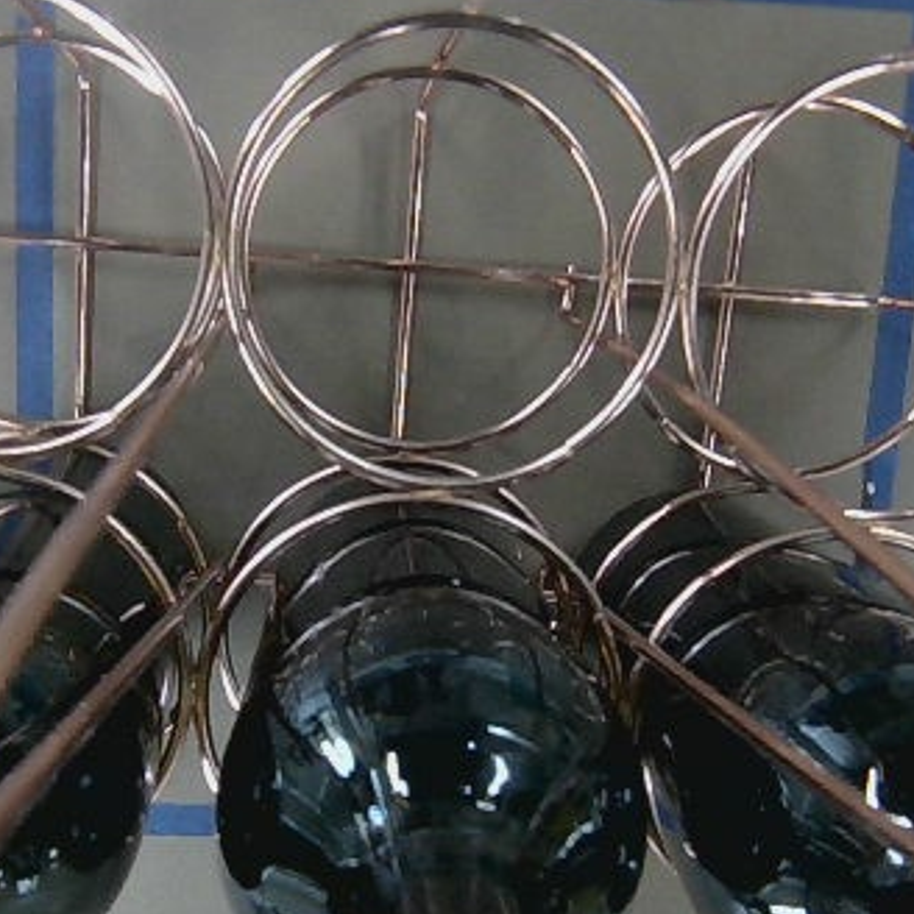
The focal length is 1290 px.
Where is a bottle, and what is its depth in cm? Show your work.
Location: (497, 756)
Edge pixels: (235, 891), (605, 691)
Span in the image = √((605 − 235)² + (891 − 691)²) = 421 px
Real span ≈ 6.7 cm
Depth = focal length × real span / span in the image = 1290 × 6.7 / 421 = 20.5 cm
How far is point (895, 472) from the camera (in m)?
0.364
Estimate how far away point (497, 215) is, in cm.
34.3
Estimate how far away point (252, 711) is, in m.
0.217
